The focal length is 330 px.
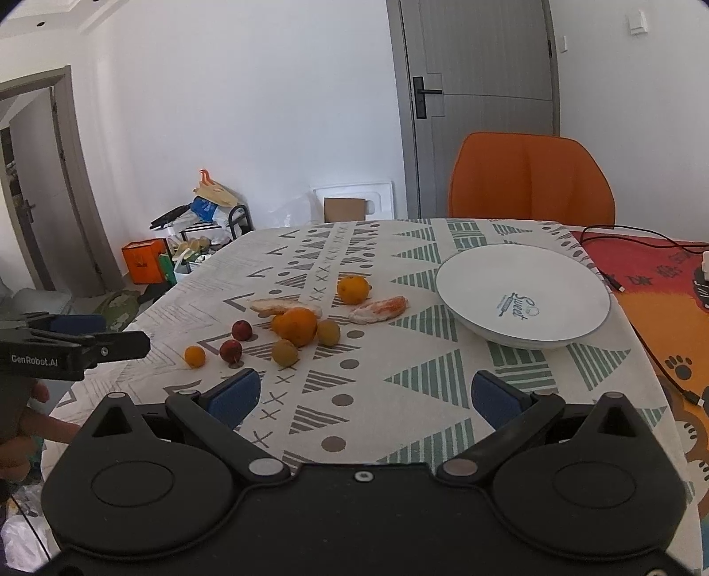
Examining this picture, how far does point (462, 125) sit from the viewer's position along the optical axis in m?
1.521

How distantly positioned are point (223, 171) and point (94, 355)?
202.9 cm

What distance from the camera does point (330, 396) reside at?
285mm

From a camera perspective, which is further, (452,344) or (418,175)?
(418,175)

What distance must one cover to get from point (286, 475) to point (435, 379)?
25.0cm

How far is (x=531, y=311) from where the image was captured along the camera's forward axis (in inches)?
13.57

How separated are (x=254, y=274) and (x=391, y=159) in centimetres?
140.8

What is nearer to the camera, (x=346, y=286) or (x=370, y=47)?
(x=346, y=286)

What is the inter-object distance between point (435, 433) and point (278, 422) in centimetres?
13.1

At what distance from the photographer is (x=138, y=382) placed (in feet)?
1.016

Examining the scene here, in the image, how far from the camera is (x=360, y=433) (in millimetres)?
245

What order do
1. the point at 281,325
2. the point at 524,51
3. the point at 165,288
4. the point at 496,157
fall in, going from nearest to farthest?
the point at 281,325 → the point at 496,157 → the point at 524,51 → the point at 165,288

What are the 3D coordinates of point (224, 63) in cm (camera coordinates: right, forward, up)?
(-83.2, 148.9, 136.4)

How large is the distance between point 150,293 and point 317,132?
1.687 metres

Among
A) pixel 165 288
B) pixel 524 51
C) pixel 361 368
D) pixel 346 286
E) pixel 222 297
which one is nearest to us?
pixel 361 368

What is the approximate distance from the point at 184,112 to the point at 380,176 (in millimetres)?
1351

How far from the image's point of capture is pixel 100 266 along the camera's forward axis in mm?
2164

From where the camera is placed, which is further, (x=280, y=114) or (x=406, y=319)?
(x=280, y=114)

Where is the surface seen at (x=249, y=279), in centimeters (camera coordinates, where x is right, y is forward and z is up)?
(-18.2, 50.4, 2.2)

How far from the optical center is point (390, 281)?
437mm

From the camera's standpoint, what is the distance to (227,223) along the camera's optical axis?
1.801m

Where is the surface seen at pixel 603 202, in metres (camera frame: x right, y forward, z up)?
(0.623, 0.676, 0.237)

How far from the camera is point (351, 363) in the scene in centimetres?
32.0
